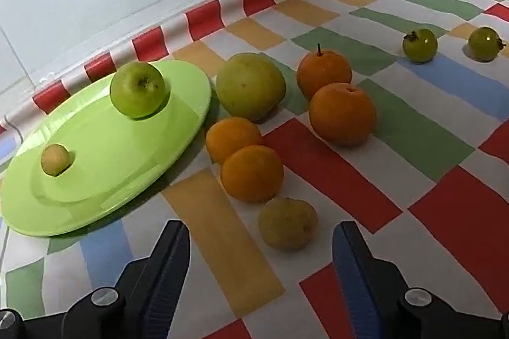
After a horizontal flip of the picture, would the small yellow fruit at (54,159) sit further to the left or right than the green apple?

Right

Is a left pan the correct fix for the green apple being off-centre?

Yes

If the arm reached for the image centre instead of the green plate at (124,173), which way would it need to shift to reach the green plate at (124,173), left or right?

Left

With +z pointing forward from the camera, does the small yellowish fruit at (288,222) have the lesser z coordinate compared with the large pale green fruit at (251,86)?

Yes

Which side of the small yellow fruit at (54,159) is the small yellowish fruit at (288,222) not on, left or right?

Left

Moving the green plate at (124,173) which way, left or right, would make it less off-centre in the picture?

Right

